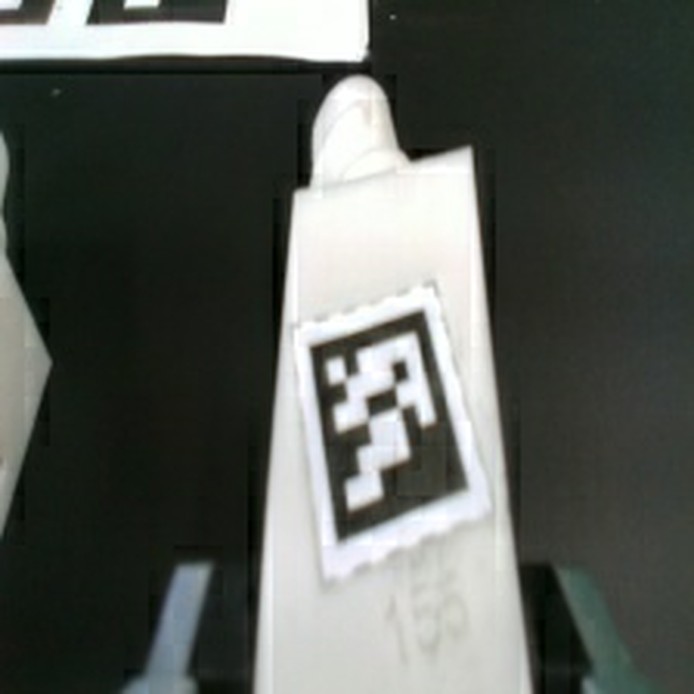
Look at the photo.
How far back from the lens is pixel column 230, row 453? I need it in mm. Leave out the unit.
110
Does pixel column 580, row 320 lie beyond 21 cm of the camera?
No
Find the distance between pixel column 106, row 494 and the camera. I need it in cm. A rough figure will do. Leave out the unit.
11
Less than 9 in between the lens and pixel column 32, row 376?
Yes
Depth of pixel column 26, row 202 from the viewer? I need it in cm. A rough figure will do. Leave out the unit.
14
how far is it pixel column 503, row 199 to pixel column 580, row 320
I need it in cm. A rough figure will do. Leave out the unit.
3
